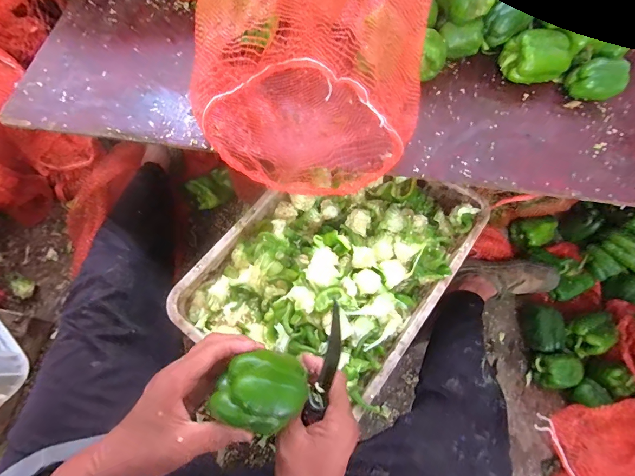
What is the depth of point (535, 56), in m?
0.60
